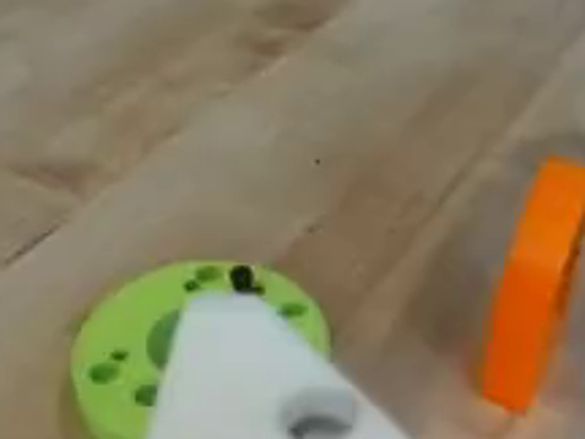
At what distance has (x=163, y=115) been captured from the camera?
1.677 feet

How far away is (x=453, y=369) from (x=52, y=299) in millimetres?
161

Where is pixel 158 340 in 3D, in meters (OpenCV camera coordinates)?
(-0.047, 0.043, 0.374)

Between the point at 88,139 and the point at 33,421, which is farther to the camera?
the point at 88,139

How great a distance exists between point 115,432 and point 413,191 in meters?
0.186

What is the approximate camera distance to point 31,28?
0.579 meters

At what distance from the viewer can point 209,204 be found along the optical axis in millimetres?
455

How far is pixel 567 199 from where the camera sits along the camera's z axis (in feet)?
1.067

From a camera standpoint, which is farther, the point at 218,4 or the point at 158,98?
the point at 218,4

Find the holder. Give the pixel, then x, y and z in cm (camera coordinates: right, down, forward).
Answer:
(125, 329), at (-5.8, 3.9, 37.2)

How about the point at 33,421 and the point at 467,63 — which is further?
the point at 467,63

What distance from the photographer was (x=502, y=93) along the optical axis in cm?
52.6

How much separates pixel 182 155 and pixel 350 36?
0.473 ft

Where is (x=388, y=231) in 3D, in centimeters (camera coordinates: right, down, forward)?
(4.3, 0.5, 43.9)

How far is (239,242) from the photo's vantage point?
1.427 ft

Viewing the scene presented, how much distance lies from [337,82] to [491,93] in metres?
0.084

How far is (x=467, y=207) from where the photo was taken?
0.452 meters

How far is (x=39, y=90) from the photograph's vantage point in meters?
0.530
